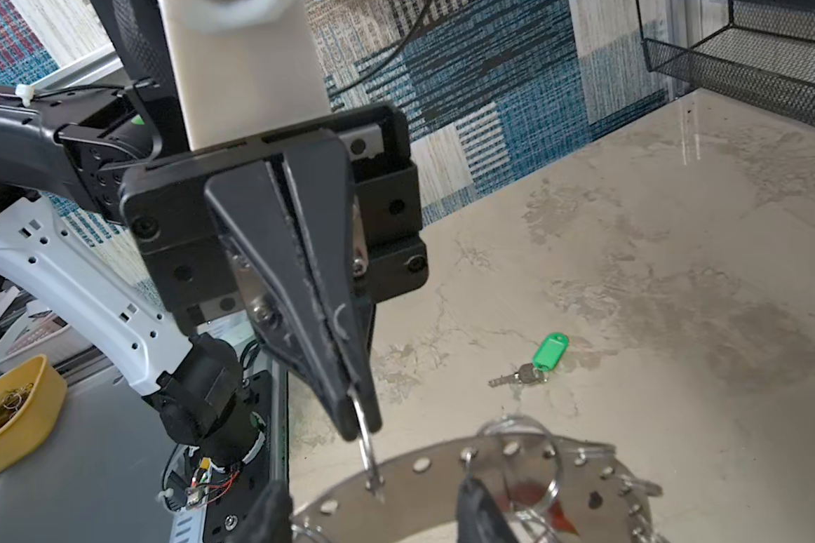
**Question:** Compute the distance between the fingertips and the green key seen at x=553, y=346. Measure in mm. Leave out the unit.
**Answer:** 428

